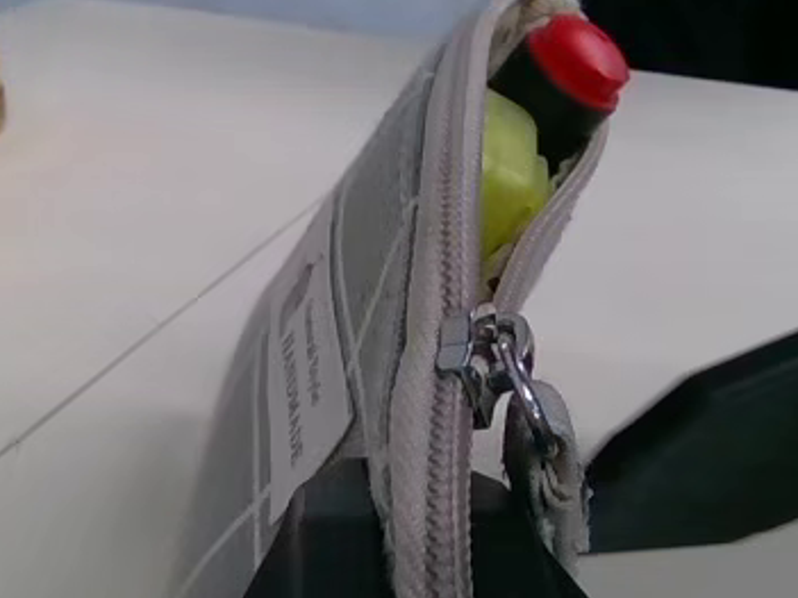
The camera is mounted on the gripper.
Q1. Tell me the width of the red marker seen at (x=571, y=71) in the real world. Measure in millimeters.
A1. 16 millimeters

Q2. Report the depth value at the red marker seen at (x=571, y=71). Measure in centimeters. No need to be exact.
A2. 13 centimeters

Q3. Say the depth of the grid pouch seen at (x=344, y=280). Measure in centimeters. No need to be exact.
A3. 12 centimeters

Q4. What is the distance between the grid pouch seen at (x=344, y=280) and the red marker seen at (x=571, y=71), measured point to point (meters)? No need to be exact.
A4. 0.05 meters

